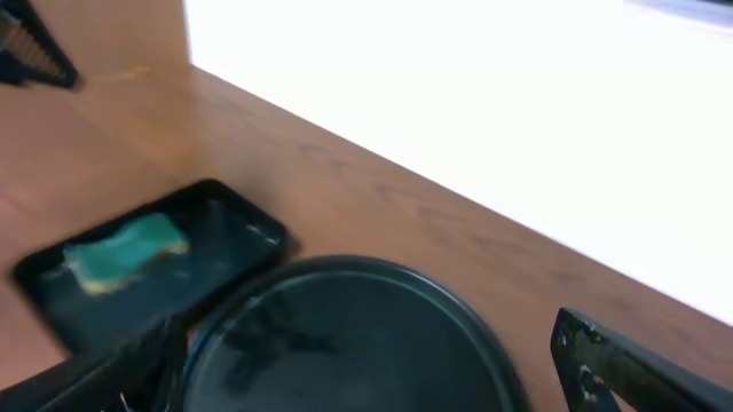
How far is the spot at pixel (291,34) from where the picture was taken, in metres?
The spot at pixel (291,34) sits about 0.787 m away.

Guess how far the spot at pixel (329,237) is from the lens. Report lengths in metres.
The camera is 0.563 m from the spot at pixel (329,237).

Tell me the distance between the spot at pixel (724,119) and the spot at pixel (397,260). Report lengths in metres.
Best guess: 0.441 m.

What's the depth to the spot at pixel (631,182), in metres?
That's 0.533 m.

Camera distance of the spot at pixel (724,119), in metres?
Roughly 0.449 m from the viewpoint.

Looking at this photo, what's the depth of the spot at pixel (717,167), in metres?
Approximately 0.471 m.

